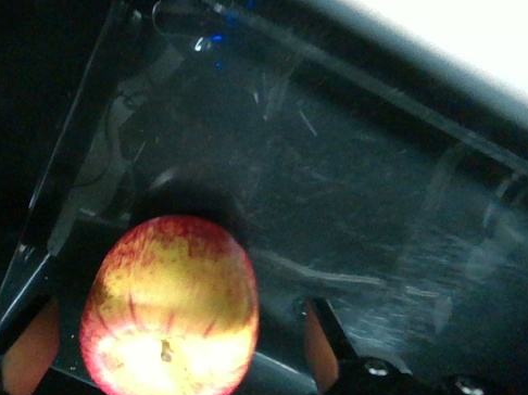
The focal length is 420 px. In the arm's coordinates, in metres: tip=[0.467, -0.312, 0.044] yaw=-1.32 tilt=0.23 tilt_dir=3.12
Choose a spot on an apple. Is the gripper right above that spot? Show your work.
Apple: pixel (170, 313)
Going straight down, the gripper lands at: (181, 319)
Offset right in the image ~ -0.002 m
Offset up in the image ~ 0.016 m
Image right, in the arm's axes = (cos(yaw), sin(yaw)) = (cos(-1.32), sin(-1.32)) = (0.248, -0.969)
Image up, in the arm's axes = (-sin(yaw), cos(yaw)) = (0.969, 0.248)
Move = offset right * image right + offset up * image up = -0.002 * (0.248, -0.969) + 0.016 * (0.969, 0.248) = (0.015, 0.006) m
Goal = tip + move = (0.467, -0.312) + (0.015, 0.006) = (0.482, -0.306) m
Distance to move = sqrt(0.015**2 + 0.006**2) = 0.016 m
Lined up (within 0.02 m)? 0.016 < 0.02, so yes
